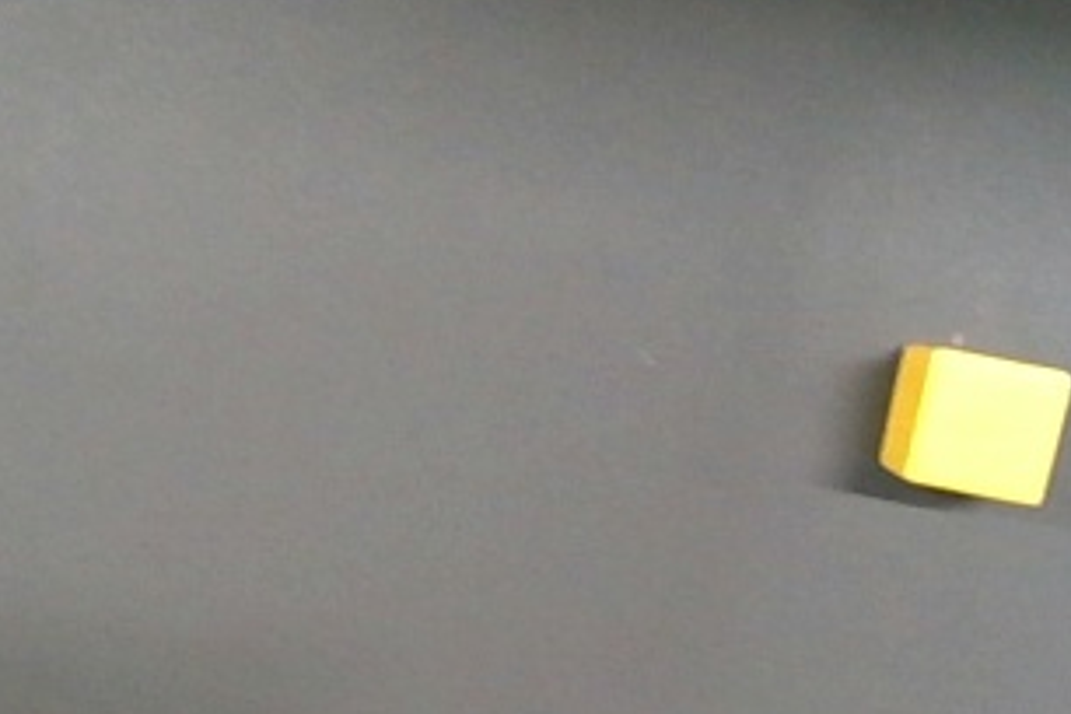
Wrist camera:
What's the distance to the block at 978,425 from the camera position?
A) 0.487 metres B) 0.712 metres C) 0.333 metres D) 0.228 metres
A
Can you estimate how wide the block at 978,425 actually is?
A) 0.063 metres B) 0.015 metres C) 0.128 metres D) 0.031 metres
A
